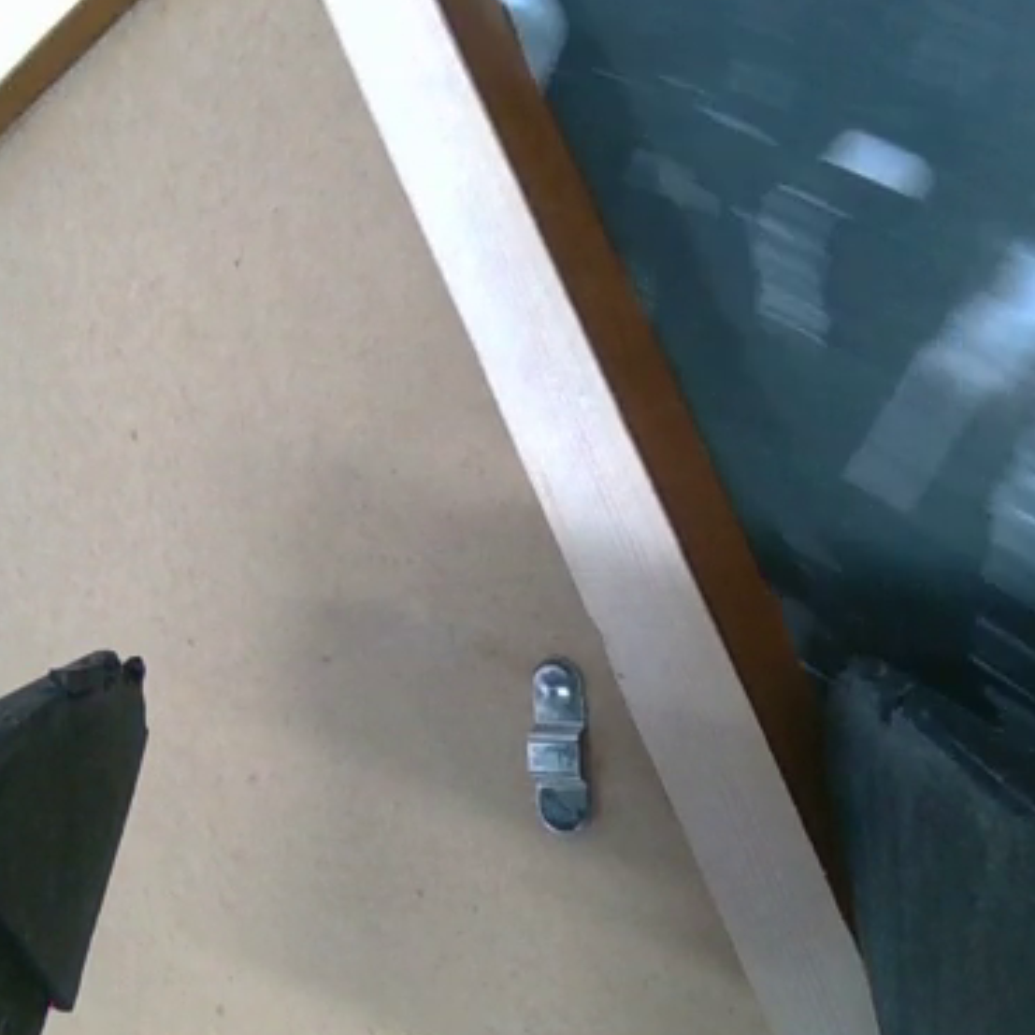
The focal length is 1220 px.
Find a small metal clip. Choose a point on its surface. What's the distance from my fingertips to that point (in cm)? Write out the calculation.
Where the fingertips would meet: pixel (473, 684), depth ≈ 14.9 cm
Small metal clip: pixel (556, 736), depth ≈ 16.4 cm
Forward = object depth - fingertip depth = 16.4 - 14.9 = 1.5 cm
Right of the fingertips ≈ 1.0 cm
Down from the fingertips ≈ 0.9 cm
Straight-line distance = sqrt(forward^2 + right^2 + down^2) = sqrt(1.5^2 + 1.0^2 + 0.9^2) = 2.0 cm
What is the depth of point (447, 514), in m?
0.17
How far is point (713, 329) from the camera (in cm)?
15.5
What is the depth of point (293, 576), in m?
0.18
